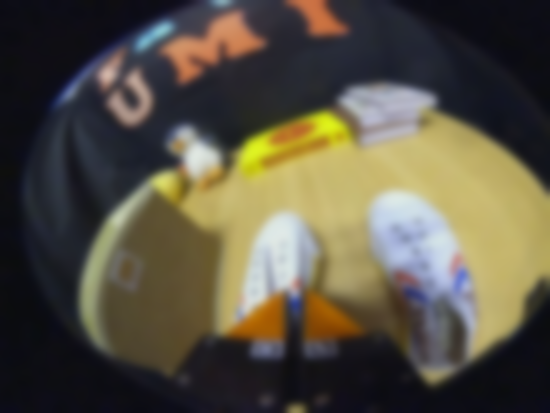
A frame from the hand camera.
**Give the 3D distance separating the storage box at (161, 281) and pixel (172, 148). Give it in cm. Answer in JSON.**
{"result_cm": 43.4}

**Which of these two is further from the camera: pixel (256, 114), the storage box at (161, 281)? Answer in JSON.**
{"result": "pixel (256, 114)"}

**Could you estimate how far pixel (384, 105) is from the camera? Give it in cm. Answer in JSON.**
{"result_cm": 27.2}

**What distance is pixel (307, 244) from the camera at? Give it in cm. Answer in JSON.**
{"result_cm": 17.9}

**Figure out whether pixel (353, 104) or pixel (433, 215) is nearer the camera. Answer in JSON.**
{"result": "pixel (433, 215)"}

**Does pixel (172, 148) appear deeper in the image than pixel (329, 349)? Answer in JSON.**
{"result": true}

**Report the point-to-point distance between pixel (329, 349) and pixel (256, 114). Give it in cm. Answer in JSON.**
{"result_cm": 72.6}

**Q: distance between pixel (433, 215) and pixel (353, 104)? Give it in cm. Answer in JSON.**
{"result_cm": 38.2}

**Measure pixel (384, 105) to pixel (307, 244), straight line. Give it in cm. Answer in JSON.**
{"result_cm": 33.9}

